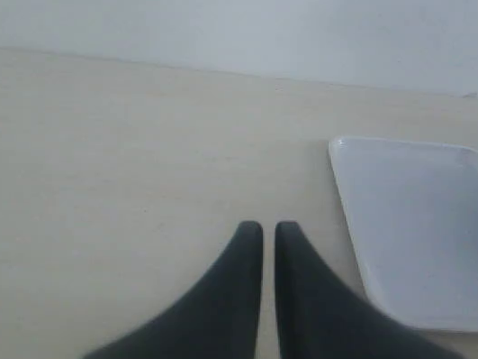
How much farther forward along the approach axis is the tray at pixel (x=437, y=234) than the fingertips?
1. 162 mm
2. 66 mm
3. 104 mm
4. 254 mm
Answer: 4
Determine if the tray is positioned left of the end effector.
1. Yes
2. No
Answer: 2
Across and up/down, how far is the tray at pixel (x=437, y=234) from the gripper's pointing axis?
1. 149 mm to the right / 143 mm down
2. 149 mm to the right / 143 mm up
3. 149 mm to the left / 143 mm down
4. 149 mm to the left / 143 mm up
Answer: 1
